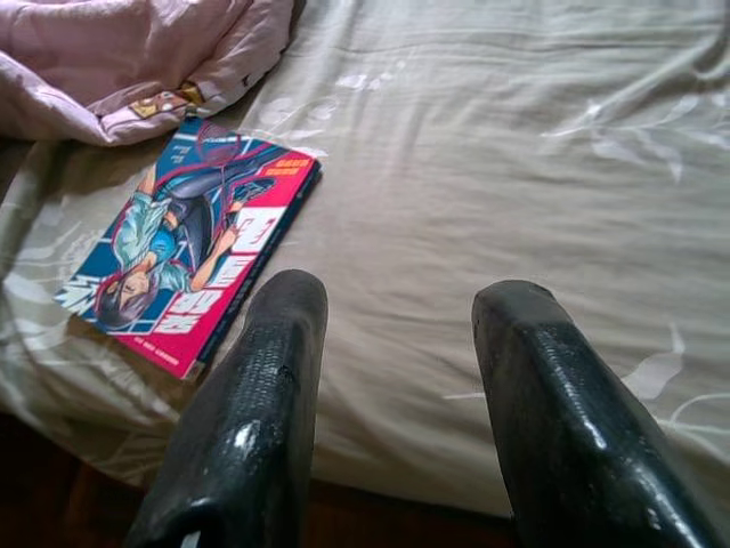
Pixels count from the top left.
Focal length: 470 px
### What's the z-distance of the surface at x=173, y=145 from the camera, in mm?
440 millimeters

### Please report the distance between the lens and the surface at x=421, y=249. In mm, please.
357 millimeters

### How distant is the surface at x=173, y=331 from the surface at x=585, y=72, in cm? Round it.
41 centimeters

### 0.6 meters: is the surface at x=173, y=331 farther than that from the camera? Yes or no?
No

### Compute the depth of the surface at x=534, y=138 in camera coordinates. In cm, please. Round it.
37 centimeters

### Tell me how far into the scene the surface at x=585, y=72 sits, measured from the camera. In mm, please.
387 millimeters

